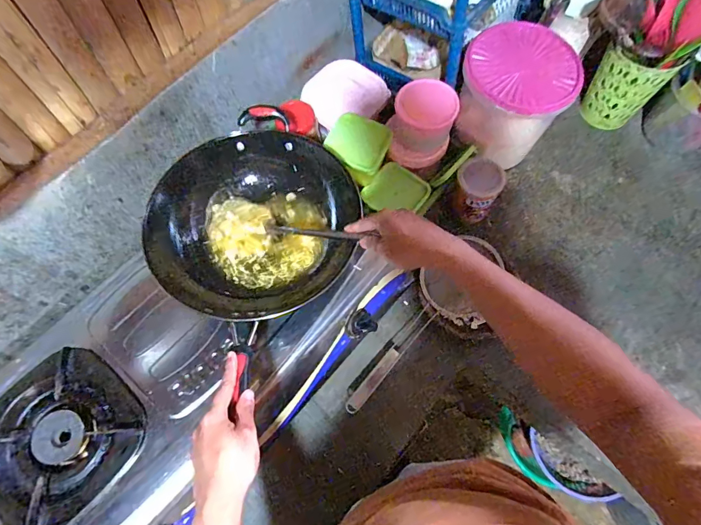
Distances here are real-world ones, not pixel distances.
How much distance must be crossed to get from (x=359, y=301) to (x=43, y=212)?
1.581 ft

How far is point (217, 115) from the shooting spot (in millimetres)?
759

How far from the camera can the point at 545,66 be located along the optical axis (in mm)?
754

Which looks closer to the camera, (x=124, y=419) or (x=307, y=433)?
(x=124, y=419)

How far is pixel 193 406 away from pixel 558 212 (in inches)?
29.80

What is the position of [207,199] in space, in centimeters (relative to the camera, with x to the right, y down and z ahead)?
(-23.3, -10.3, 69.2)

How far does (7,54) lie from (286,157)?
360 mm

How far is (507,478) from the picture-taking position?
503 millimetres

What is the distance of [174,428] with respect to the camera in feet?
2.000

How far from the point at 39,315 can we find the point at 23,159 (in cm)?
28.3

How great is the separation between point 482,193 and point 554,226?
6.89 inches

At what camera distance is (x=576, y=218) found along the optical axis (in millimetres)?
844

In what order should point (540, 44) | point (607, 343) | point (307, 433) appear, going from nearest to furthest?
point (607, 343)
point (307, 433)
point (540, 44)

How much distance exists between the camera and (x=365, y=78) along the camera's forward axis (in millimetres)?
890

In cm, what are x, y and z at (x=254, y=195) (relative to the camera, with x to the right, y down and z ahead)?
(-16.1, -11.2, 70.8)

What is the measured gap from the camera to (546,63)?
758mm

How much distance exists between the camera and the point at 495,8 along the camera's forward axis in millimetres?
1007

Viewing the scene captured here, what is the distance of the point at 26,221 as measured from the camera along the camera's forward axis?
0.590m

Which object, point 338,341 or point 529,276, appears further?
point 529,276

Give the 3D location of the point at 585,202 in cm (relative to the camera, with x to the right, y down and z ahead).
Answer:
(47.5, -12.1, 85.7)

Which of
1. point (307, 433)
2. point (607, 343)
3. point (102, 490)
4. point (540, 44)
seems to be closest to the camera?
point (607, 343)

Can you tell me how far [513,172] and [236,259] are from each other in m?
0.585

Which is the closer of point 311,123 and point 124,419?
point 124,419
